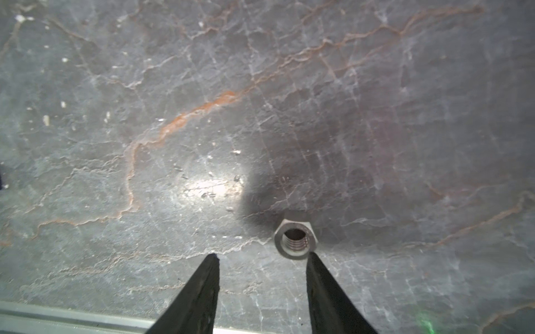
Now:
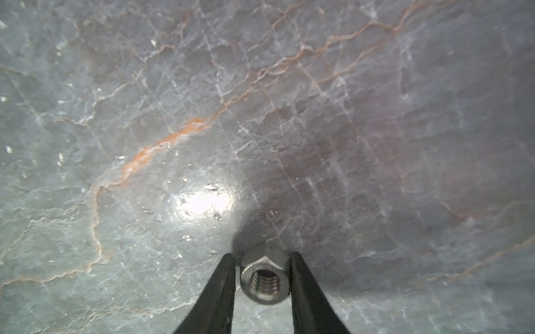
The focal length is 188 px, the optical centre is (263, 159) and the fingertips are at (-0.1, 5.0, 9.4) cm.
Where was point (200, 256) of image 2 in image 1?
[218, 211]
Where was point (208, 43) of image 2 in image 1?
[247, 29]
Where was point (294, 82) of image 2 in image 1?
[314, 69]
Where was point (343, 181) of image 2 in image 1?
[346, 156]
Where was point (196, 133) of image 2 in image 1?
[228, 104]
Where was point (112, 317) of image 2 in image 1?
[135, 261]
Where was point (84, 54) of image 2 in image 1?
[140, 28]
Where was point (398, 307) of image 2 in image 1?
[381, 269]
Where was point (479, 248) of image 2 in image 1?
[451, 223]
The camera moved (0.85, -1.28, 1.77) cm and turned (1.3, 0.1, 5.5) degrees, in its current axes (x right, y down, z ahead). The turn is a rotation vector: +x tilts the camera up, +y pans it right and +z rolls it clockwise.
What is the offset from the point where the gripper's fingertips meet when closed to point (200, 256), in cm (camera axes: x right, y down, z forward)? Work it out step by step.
In image 1: (218, 211)
Lens distortion: small
Without the rotation = (218, 211) rotated by (-1.3, -0.1, -5.5) degrees = (223, 220)
Disparity in y = 220 - 256 = -36 px
Pixels from centre = 220 - 159 = 61 px
Depth = (focal length * move down - pixels from centre * move ahead) / disparity = (188 * (-1.28) - 61 * 1.77) / (-36) = (-240.64 - 107.97) / (-36) = -348.61 / (-36) = 9.7 cm
Right of the camera ≈ -3.2 cm
Down from the camera ≈ 4.7 cm
Offset = (right, down, depth) - fingertips = (-3.2, 4.7, 9.7) - (-0.1, 5.0, 9.4) = (-3.1, -0.3, 0.3) cm
Between the fingers? maybe
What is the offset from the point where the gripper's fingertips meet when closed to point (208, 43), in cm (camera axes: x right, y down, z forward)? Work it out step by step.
In image 1: (247, 29)
Lens distortion: small
Without the rotation = (247, 29) rotated by (-1.3, -0.1, -5.5) degrees = (235, 37)
Disparity in x = 235 - 208 = 27 px
Pixels from centre = 235 - 263 = -28 px
Depth = (focal length * move right - pixels from centre * move ahead) / disparity = (188 * 0.85 - (-28) * 1.77) / 27 = (159.8 - (-49.56)) / 27 = 209.36 / 27 = 7.8 cm
Right of the camera ≈ -2.3 cm
Down from the camera ≈ -4.5 cm
Offset = (right, down, depth) - fingertips = (-2.3, -4.5, 7.8) - (-0.1, 5.0, 9.4) = (-2.2, -9.5, -1.6) cm
Between the fingers? no
